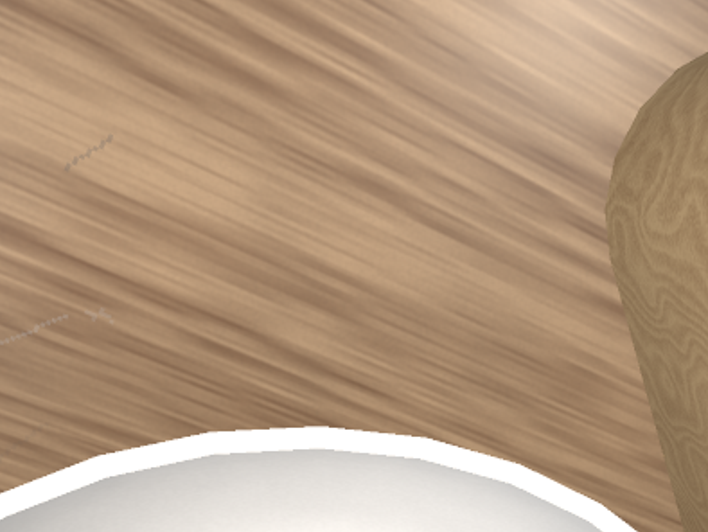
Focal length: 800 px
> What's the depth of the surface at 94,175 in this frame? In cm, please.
13.2cm.
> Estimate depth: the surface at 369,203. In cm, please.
13.5cm.
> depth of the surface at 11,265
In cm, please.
13.4cm.
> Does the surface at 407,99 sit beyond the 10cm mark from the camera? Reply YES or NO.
YES.
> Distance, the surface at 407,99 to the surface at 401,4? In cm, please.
1.4cm.
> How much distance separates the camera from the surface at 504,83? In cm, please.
13.2cm.
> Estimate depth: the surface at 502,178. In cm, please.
13.5cm.
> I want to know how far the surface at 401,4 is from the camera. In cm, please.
12.9cm.
